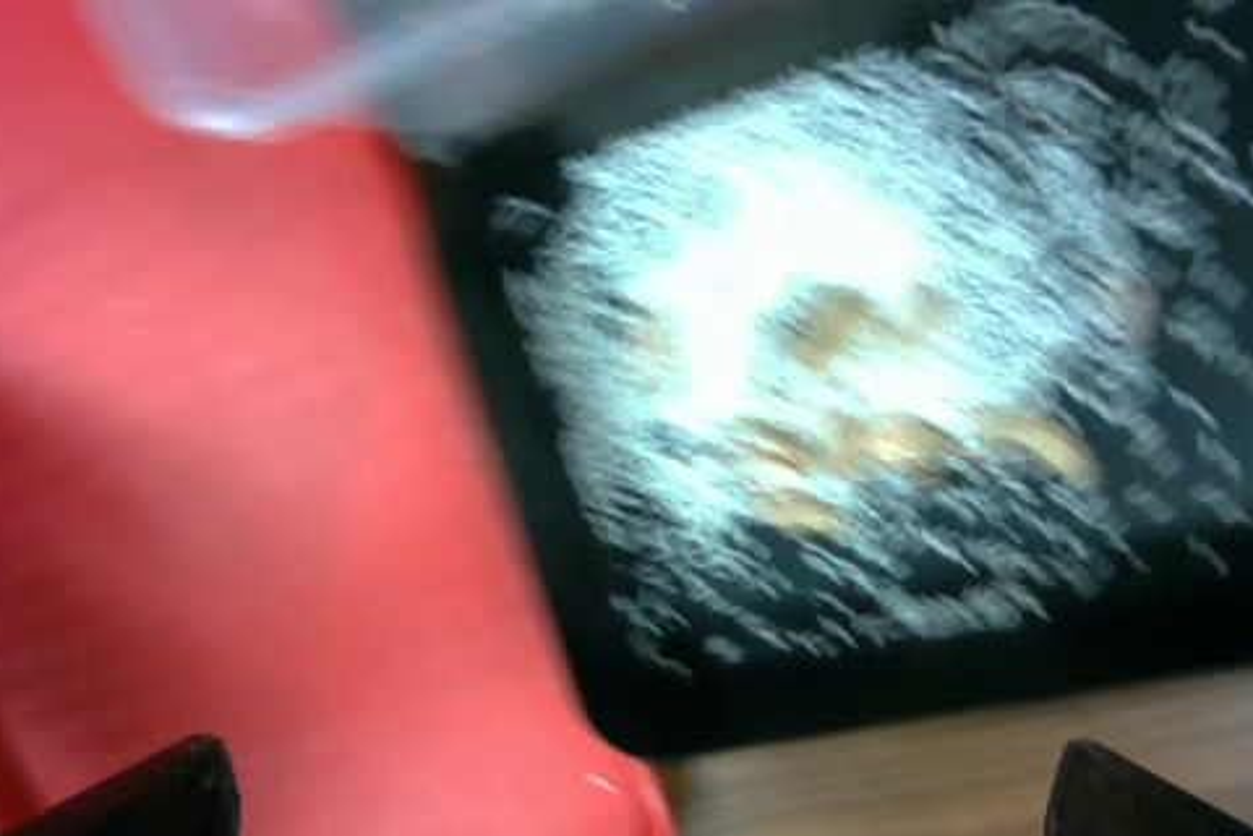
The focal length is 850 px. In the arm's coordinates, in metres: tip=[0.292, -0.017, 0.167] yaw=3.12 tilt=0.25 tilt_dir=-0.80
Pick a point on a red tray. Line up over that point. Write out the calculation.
Red tray: at (165, 518)
Spot straight below the gripper: (748, 445)
Error right in the image ≈ -0.218 m
Error up in the image ≈ -0.041 m
Image right, in the arm's axes = (cos(yaw), sin(yaw)) = (cos(3.12), sin(3.12)) = (-1.000, 0.022)
Image up, in the arm's axes = (-sin(yaw), cos(yaw)) = (-0.022, -1.000)
Move = error right × image right + error up × image up = -0.218 × (-1.000, 0.022) + (-0.041) × (-0.022, -1.000) = (0.219, 0.036) m
Goal = tip + move = (0.292, -0.017) + (0.219, 0.036) = (0.511, 0.019) m
Distance to move = √(0.219² + 0.036²) = 0.222 m
Already lined up (within 0.02 m)? 0.222 ≥ 0.02, so no
